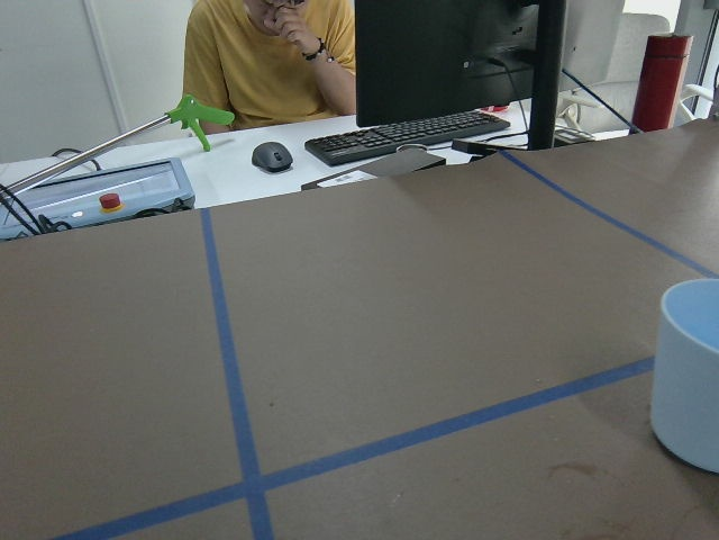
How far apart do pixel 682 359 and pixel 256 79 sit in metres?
1.040

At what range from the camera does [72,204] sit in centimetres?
80.8

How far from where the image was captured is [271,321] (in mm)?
403

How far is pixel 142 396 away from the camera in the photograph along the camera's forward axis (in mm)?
342

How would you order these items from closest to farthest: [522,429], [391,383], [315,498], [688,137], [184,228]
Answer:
[315,498], [522,429], [391,383], [184,228], [688,137]

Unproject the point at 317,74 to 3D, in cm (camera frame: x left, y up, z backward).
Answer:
(9.0, 40.9, -109.8)

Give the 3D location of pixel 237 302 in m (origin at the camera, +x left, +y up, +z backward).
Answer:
(0.101, -0.028, -0.427)

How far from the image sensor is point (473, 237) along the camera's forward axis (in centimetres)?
49.7

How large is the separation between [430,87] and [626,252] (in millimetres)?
395

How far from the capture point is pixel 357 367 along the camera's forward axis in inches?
13.95

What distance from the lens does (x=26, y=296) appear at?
44.9cm

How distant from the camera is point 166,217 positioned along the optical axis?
567 mm

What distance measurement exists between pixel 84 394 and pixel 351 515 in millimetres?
201

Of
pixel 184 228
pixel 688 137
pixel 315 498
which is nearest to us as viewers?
pixel 315 498

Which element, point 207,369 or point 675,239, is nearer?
point 207,369

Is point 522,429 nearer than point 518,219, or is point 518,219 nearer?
point 522,429

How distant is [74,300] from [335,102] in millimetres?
815

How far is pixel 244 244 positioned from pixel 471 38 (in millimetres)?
455

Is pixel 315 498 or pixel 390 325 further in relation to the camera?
pixel 390 325

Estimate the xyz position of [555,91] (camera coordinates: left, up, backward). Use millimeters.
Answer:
(-279, 251, -738)

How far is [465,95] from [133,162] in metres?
0.612

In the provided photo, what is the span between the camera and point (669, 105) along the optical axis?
82.2 centimetres

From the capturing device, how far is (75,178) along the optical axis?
0.880 meters
